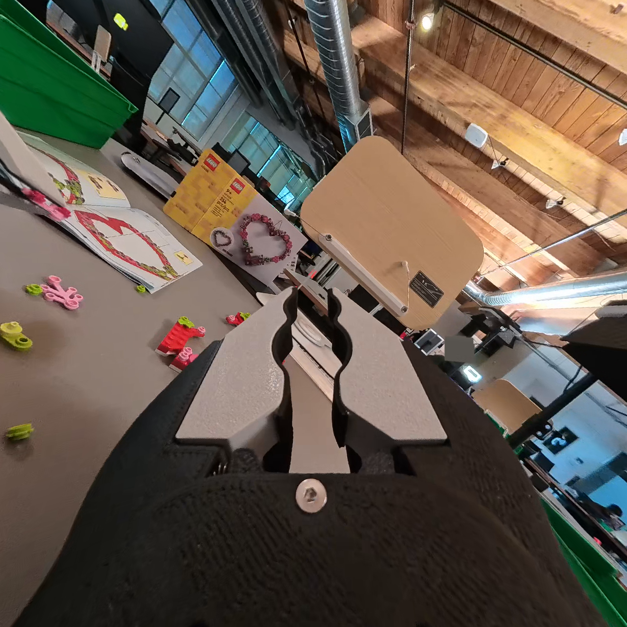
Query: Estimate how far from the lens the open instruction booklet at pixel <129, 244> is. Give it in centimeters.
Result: approximately 29 cm
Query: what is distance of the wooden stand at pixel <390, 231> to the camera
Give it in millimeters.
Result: approximately 499 mm
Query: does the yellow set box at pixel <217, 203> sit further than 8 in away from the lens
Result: yes
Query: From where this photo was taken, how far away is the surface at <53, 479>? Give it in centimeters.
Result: approximately 11 cm
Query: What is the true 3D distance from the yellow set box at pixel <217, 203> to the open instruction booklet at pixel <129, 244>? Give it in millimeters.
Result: approximately 231 mm
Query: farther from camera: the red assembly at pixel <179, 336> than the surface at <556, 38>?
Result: no
